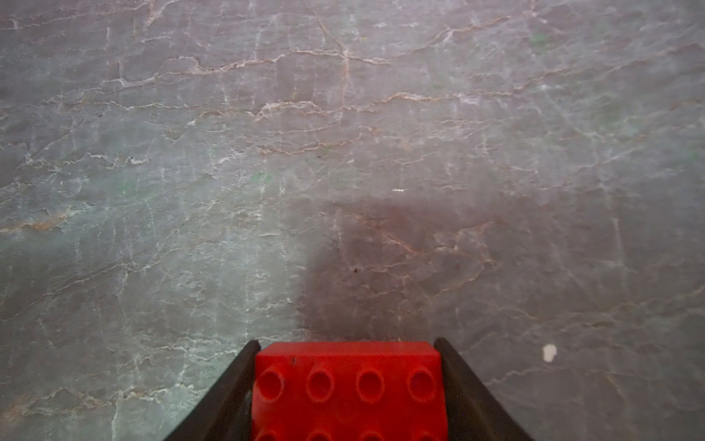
**Question:** In a straight line, how far is the red lego brick from the fingertips? Answer in a sentence.
**Answer:** It measures 25 millimetres.

